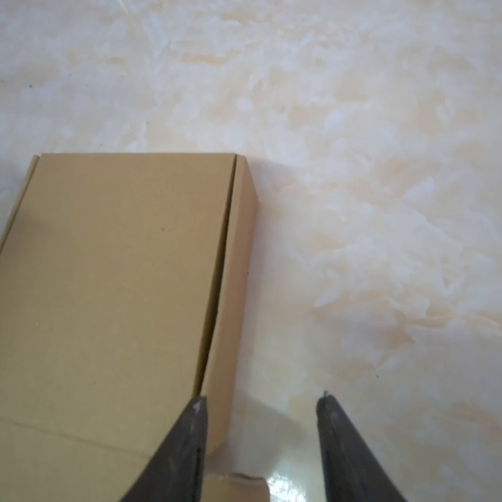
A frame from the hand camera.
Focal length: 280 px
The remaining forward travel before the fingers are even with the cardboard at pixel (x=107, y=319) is 5.5 cm.
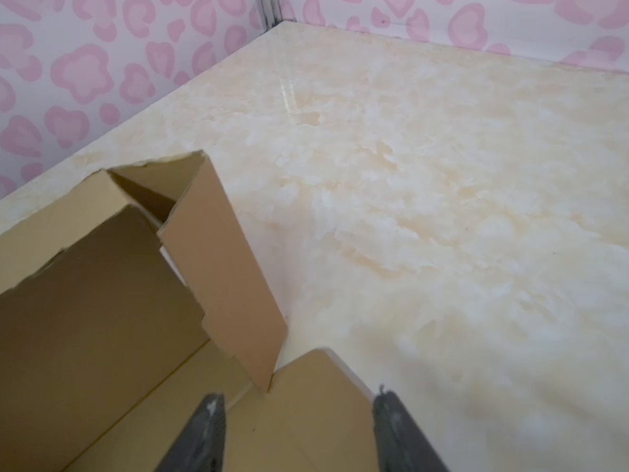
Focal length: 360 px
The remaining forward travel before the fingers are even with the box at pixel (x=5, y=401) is 6.3 cm.
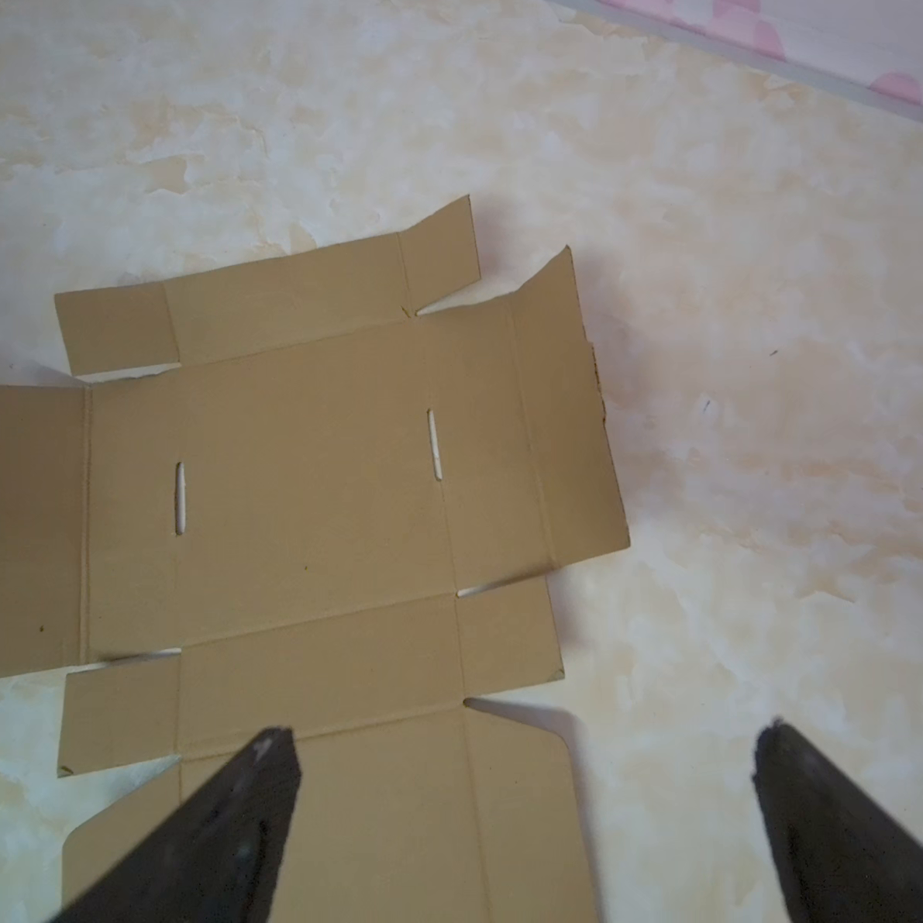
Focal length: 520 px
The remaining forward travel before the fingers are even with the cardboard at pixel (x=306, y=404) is 22.2 cm.
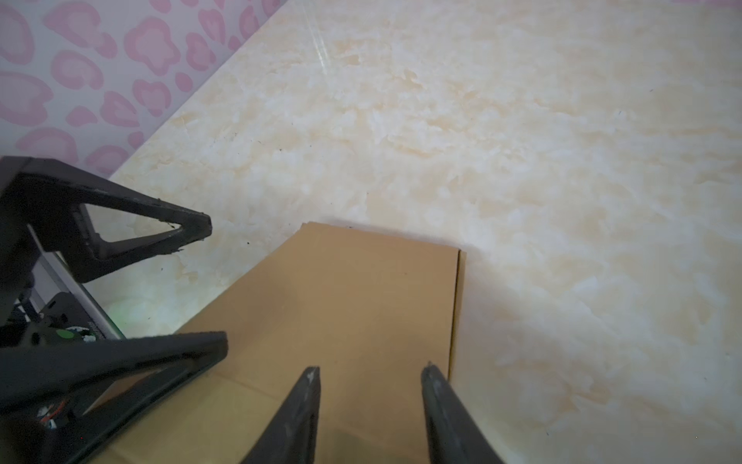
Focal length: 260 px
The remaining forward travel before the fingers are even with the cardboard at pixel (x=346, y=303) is 7.2 cm.
